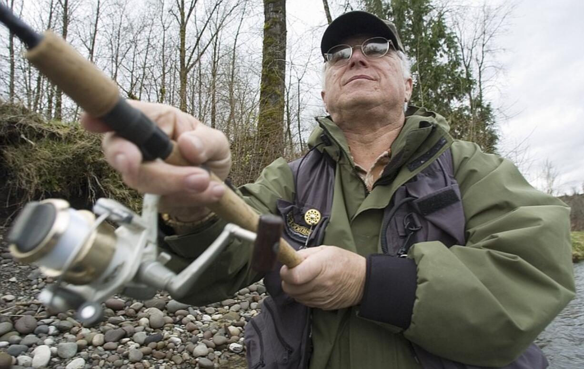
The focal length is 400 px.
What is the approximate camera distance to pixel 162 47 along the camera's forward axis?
13.9 meters

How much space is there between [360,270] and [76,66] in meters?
1.19

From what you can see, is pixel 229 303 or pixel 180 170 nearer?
pixel 180 170

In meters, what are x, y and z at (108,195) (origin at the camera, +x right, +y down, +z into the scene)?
(-2.60, 0.16, 5.63)

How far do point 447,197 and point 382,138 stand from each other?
62 centimetres

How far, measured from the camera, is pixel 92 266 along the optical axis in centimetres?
87

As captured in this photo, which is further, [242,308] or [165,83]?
[165,83]

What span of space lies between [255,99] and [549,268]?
7458 millimetres

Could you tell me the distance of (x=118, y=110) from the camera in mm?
918

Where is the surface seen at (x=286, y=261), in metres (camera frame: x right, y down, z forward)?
(-0.02, 0.26, 1.33)

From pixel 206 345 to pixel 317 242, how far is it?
2716 mm

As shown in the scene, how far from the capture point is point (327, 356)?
1749 mm

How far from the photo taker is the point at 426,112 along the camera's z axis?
2.34 metres

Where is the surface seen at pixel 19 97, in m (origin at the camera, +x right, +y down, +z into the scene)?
(-3.88, -1.23, 5.64)

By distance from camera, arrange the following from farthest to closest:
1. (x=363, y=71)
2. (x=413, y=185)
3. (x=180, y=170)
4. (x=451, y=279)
1. (x=363, y=71)
2. (x=413, y=185)
3. (x=451, y=279)
4. (x=180, y=170)

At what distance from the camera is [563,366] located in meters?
3.69

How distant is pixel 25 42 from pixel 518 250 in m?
1.71

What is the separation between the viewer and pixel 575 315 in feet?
15.5

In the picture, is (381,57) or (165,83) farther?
(165,83)

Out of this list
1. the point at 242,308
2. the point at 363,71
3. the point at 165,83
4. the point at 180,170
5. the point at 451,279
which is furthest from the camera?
the point at 165,83

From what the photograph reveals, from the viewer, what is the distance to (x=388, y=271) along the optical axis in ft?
5.11

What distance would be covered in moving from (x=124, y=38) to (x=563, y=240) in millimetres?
16376

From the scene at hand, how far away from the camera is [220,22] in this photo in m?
14.1
